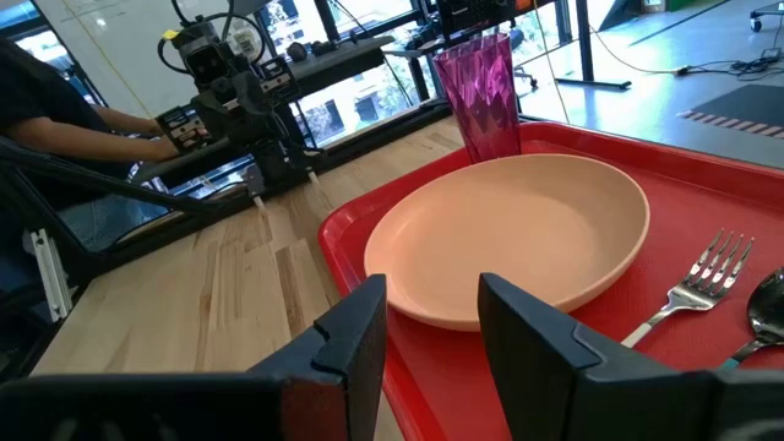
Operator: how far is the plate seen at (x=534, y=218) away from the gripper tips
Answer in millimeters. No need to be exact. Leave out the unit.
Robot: 324
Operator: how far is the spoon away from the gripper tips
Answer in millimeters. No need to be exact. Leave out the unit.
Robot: 247
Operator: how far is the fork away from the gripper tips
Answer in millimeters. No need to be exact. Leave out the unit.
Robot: 254
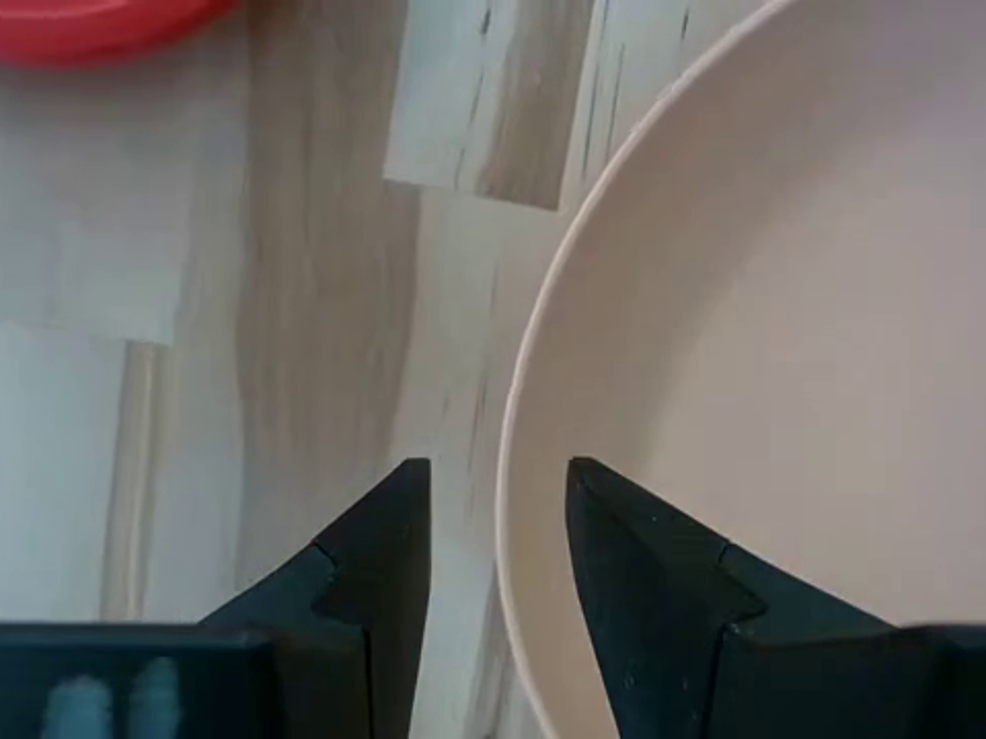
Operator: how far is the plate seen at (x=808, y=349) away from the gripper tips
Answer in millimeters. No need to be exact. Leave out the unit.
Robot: 118
